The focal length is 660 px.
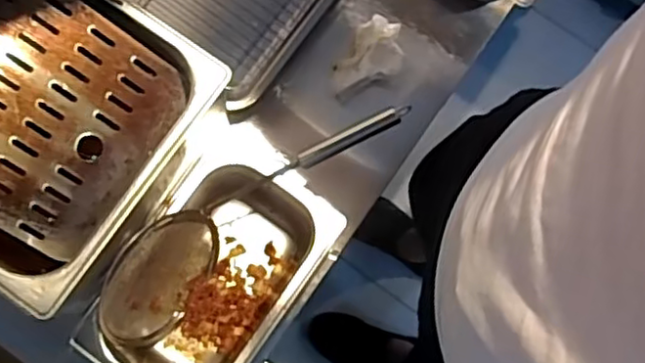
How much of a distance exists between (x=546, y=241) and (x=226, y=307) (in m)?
0.453

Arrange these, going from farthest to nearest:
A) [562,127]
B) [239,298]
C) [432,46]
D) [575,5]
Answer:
[575,5], [432,46], [239,298], [562,127]

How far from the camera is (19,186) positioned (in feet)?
1.840

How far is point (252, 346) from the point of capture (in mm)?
656

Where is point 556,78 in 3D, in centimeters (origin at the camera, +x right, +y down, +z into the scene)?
(56.6, -25.0, 166.5)

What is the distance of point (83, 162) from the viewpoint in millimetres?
577

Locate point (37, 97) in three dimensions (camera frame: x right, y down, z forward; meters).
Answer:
(-0.249, -0.074, 0.556)

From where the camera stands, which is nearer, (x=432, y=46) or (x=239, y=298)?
(x=239, y=298)

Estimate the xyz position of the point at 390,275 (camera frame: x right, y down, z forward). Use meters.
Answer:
(0.156, 0.219, 1.556)

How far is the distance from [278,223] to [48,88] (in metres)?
0.306

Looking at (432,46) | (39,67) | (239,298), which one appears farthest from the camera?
(432,46)

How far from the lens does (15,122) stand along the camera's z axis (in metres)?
0.553

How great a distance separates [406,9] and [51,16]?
454mm

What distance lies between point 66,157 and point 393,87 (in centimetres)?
42.0

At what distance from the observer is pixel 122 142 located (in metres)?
0.587

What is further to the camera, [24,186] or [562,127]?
[24,186]

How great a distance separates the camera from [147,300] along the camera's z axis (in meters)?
0.701

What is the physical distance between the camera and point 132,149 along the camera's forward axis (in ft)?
1.936

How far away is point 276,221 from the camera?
2.502ft

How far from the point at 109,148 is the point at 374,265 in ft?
3.413

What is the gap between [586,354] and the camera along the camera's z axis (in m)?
0.324

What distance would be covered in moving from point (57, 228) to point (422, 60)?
1.597ft

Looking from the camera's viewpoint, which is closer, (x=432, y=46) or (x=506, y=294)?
(x=506, y=294)
